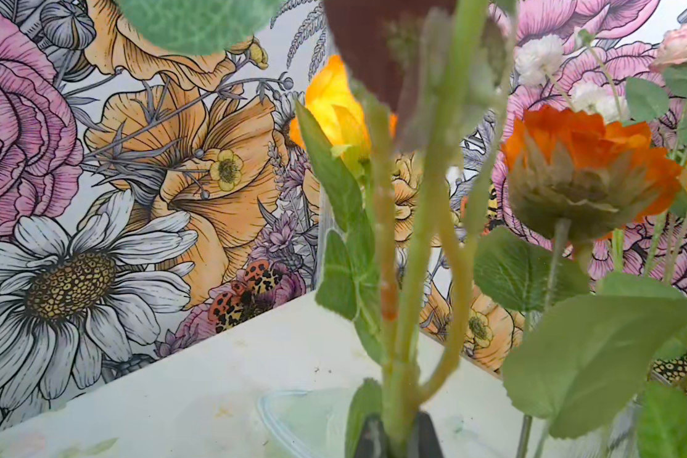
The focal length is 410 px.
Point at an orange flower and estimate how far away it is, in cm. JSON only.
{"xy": [588, 172], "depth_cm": 19.5}
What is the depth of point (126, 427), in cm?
51.0
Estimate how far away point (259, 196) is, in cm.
73.4
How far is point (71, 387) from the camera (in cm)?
57.8
